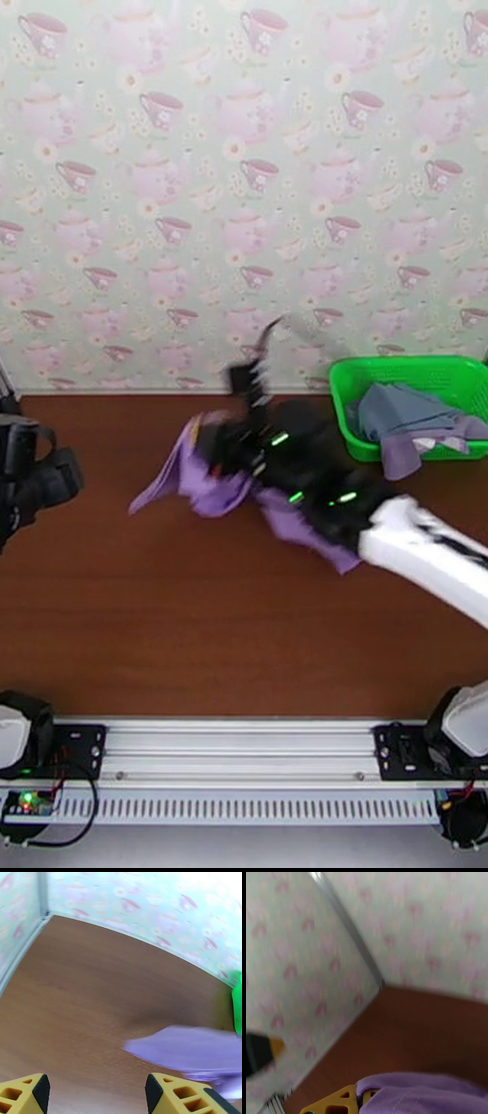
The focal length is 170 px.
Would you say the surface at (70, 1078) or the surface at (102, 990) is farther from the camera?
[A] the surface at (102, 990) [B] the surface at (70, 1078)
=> A
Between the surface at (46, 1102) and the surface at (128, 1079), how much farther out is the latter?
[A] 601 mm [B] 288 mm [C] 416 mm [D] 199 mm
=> B
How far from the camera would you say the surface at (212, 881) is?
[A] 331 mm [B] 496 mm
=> A
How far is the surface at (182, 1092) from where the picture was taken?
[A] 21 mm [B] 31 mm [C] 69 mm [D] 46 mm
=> C
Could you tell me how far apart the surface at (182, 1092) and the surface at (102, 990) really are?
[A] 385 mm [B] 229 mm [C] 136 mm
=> A
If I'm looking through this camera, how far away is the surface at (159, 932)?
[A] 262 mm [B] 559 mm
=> B
